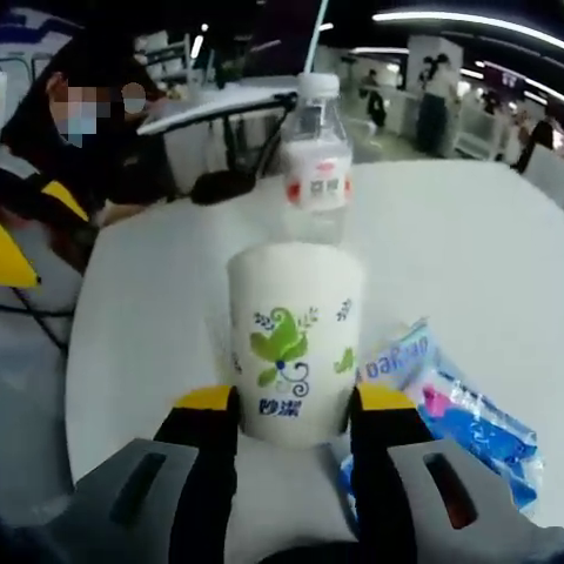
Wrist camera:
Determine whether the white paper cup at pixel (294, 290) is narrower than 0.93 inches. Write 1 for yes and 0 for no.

0

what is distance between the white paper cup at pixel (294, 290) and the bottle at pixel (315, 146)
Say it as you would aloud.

Five inches

